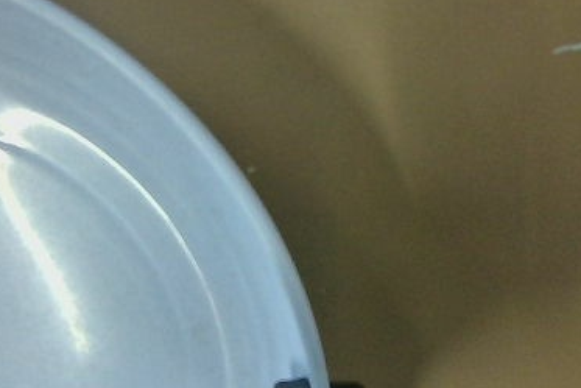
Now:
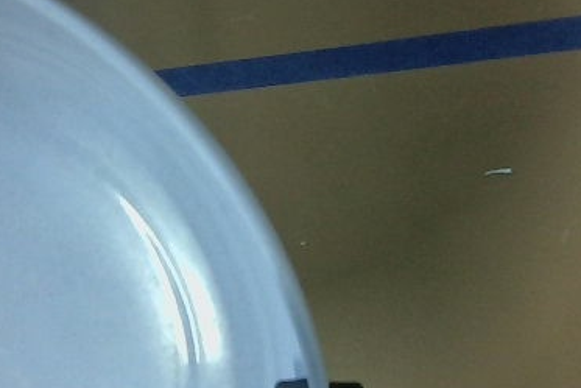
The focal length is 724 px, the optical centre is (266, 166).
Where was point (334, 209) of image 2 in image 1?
[300, 112]
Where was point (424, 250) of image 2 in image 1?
[445, 181]
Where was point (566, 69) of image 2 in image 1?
out of view
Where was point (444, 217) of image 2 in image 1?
[481, 126]
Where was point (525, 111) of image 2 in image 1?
out of view
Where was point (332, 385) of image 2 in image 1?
on the gripper
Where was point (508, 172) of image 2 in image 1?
out of view
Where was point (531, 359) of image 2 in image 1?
out of view
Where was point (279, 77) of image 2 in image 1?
out of view
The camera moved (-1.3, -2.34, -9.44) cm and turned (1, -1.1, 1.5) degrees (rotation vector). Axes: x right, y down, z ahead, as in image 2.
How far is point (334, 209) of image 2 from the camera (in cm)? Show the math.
Match in image 1: (300, 112)
Lens distortion: small
With the camera's turn undone = (300, 112) rotated by (-1, 1.1, -1.5) degrees = (313, 124)
Shift in y = 124 − 209 = -85 px
Pixels from centre = 124 − 166 = -42 px
Depth = (focal length × move down − pixels from centre × move ahead) / shift = (724 × (-2.34) − (-42) × (-9.44)) / (-85) = (-1694.16 − 396.48) / (-85) = -2090.64 / (-85) = 24.6 cm
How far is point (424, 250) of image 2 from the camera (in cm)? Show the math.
Match in image 1: (445, 181)
Lens distortion: small
With the camera's turn undone = (445, 181) rotated by (-1, 1.1, -1.5) degrees = (460, 189)
Shift in y = 189 − 250 = -61 px
Pixels from centre = 189 − 166 = 23 px
Depth = (focal length × move down − pixels from centre × move ahead) / shift = (724 × (-2.34) − 23 × (-9.44)) / (-61) = (-1694.16 − (-217.12)) / (-61) = -1477.04 / (-61) = 24.2 cm
